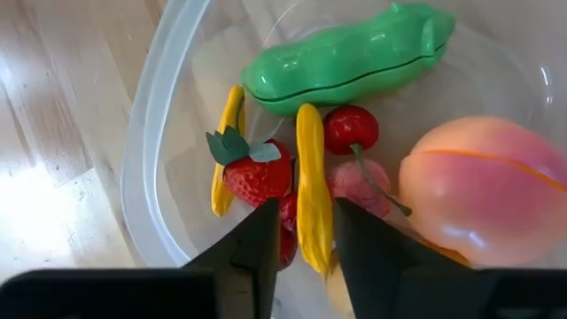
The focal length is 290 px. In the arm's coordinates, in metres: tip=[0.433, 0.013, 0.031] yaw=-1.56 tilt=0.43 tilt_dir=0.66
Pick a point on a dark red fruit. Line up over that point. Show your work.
Dark red fruit: pixel (288, 203)
Going straight down, the gripper lands at: (312, 212)
Offset right in the picture: about -0.011 m
Offset up in the picture: about 0.002 m
Picture right, in the arm's axes = (cos(yaw), sin(yaw)) = (cos(-1.56), sin(-1.56)) = (0.011, -1.000)
Picture up, in the arm's axes = (-sin(yaw), cos(yaw)) = (1.000, 0.011)
Move = offset right * picture right + offset up * picture up = -0.011 * (0.011, -1.000) + 0.002 * (1.000, 0.011) = (0.002, 0.011) m
Target = tip + move = (0.433, 0.013) + (0.002, 0.011) = (0.435, 0.024) m
Distance to move = sqrt(0.002^2 + 0.011^2) = 0.011 m
Lined up before the move (within 0.02 m)? 0.011 < 0.02, so yes
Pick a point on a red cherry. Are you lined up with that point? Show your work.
Red cherry: pixel (349, 123)
Going straight down, the gripper lands at: (312, 212)
Offset right in the picture: about 0.013 m
Offset up in the picture: about 0.034 m
Picture right, in the arm's axes = (cos(yaw), sin(yaw)) = (cos(-1.56), sin(-1.56)) = (0.011, -1.000)
Picture up, in the arm's axes = (-sin(yaw), cos(yaw)) = (1.000, 0.011)
Move = offset right * picture right + offset up * picture up = 0.013 * (0.011, -1.000) + 0.034 * (1.000, 0.011) = (0.034, -0.013) m
Target = tip + move = (0.433, 0.013) + (0.034, -0.013) = (0.467, 0.000) m
Distance to move = sqrt(0.034^2 + (-0.013)^2) = 0.036 m
Lined up (within 0.02 m)? 0.036 >= 0.02, so no
